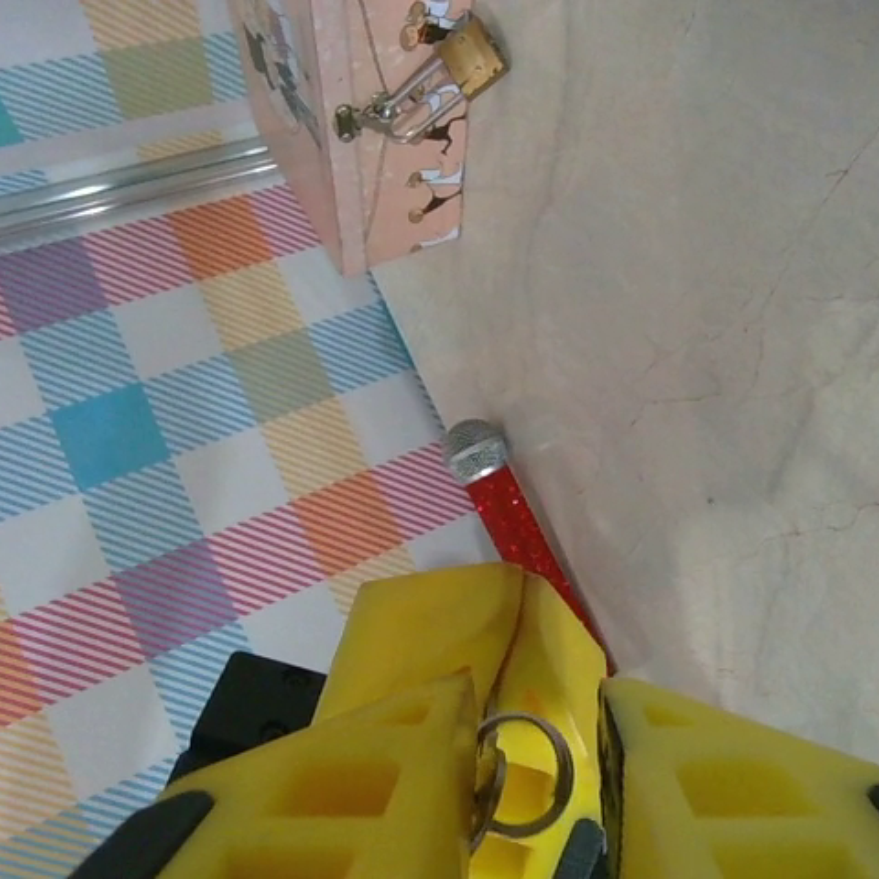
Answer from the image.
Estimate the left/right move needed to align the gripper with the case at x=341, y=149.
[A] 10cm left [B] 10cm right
[A]
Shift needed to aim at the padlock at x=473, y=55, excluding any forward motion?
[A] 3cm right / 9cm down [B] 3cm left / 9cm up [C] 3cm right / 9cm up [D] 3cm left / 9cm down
[B]
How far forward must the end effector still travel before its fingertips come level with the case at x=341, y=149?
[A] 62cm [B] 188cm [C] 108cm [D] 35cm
[D]
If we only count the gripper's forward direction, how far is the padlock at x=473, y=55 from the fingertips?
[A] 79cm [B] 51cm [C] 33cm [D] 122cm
[C]
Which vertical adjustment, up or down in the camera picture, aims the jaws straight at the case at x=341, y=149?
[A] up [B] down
[A]
